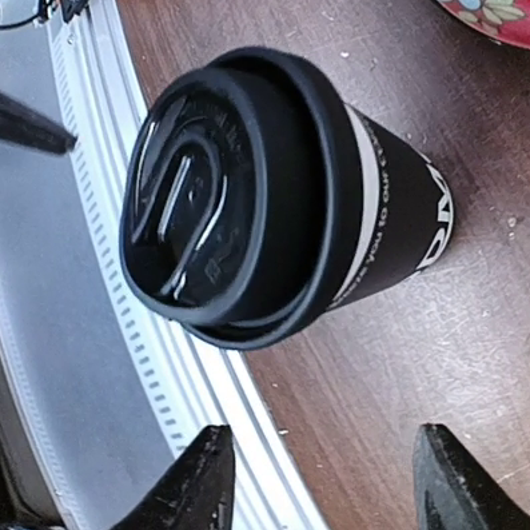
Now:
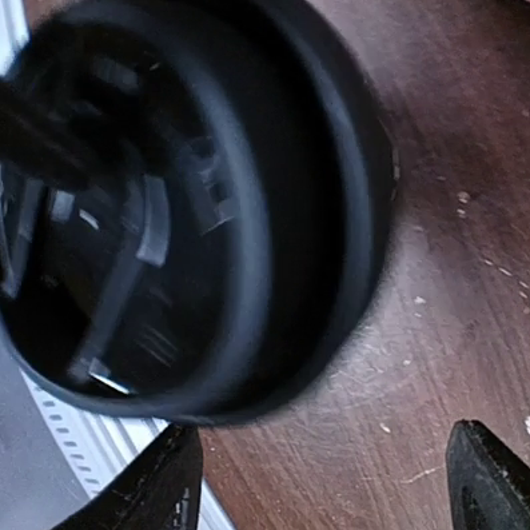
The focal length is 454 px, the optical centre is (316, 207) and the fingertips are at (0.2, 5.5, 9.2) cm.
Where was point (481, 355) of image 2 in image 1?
out of view
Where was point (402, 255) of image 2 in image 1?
[468, 277]
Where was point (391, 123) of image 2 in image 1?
[447, 168]
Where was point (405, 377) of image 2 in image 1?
[480, 385]
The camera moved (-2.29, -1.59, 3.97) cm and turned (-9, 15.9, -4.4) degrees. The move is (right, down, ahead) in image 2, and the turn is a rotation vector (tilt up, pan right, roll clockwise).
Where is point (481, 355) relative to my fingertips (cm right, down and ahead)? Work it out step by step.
Same point in image 1: out of view, so can't triangulate
Depth ≈ 16.8 cm
Right of the camera ≈ 6.7 cm
Down from the camera ≈ 6.0 cm
Offset = (right, down, depth) - fingertips = (6.7, 6.0, 16.8) - (0.2, 5.5, 9.2) = (6.5, 0.5, 7.6) cm
Between the fingers? no
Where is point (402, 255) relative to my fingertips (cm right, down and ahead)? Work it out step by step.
Same point in image 1: (468, 277)
Lens distortion: too large to triangulate
Depth ≈ 17.3 cm
Right of the camera = (x - centre x) · depth / focal length = (402 - 316) · 17.3 / 454 = 3.3 cm
Down from the camera = (y - centre y) · depth / focal length = (255 - 207) · 17.3 / 454 = 1.8 cm
Offset = (right, down, depth) - fingertips = (3.3, 1.8, 17.3) - (0.2, 5.5, 9.2) = (3.1, -3.7, 8.1) cm
Between the fingers? no
